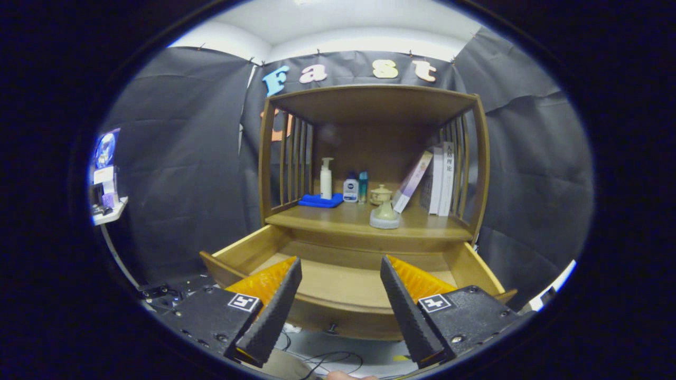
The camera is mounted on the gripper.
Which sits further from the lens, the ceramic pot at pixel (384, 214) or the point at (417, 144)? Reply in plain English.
Given the point at (417, 144) and the ceramic pot at pixel (384, 214), the farther one from the lens is the point at (417, 144).
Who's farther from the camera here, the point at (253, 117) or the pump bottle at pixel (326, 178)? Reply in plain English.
Comparing how far the point at (253, 117) and the pump bottle at pixel (326, 178) are from the camera, the farther is the point at (253, 117).
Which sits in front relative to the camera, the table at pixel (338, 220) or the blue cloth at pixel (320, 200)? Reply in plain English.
Depth-wise, of the table at pixel (338, 220) and the blue cloth at pixel (320, 200), the nearer is the table.
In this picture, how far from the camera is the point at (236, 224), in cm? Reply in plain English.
The distance between the camera and the point at (236, 224) comes out to 105.4 centimetres.
